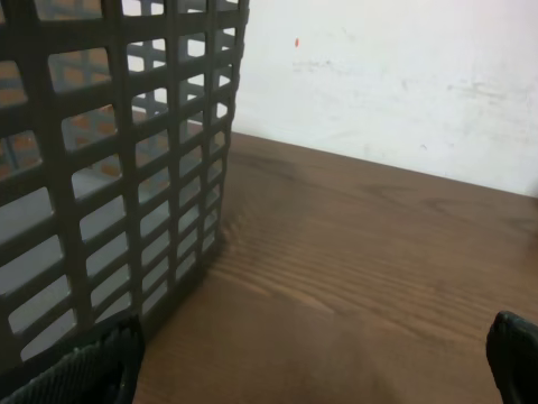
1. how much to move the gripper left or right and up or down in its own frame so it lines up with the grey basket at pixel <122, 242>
10.2 cm left; 3.4 cm down
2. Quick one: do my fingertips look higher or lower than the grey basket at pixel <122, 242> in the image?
lower
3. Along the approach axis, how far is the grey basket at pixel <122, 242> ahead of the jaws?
9.6 cm
